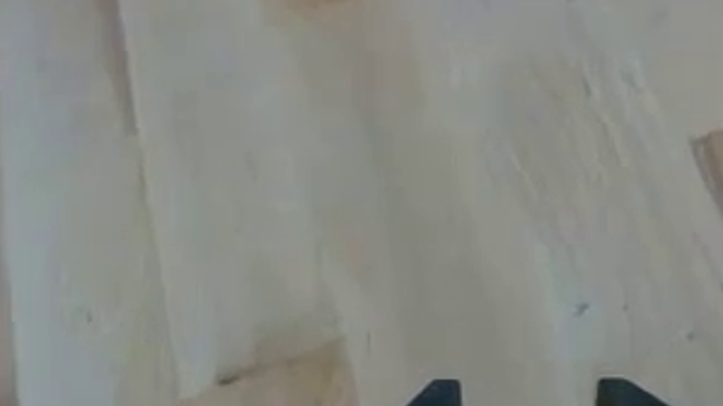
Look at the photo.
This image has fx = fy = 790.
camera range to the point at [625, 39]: 183 mm
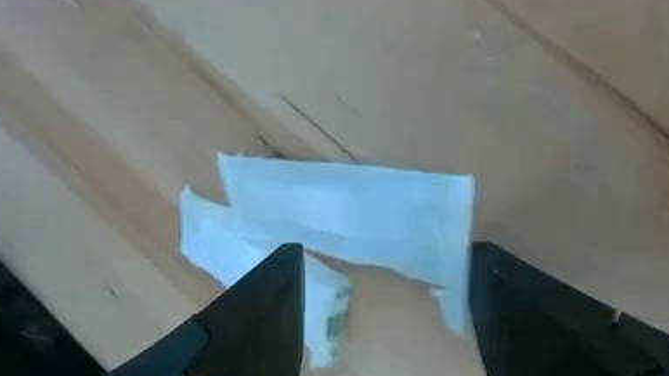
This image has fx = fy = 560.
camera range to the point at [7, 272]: 217 mm
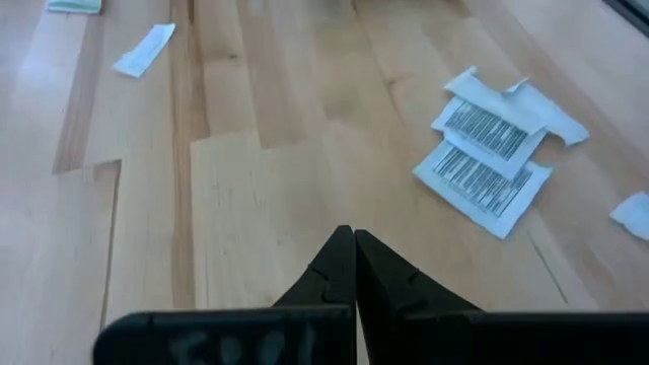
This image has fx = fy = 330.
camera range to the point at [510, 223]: 163 mm
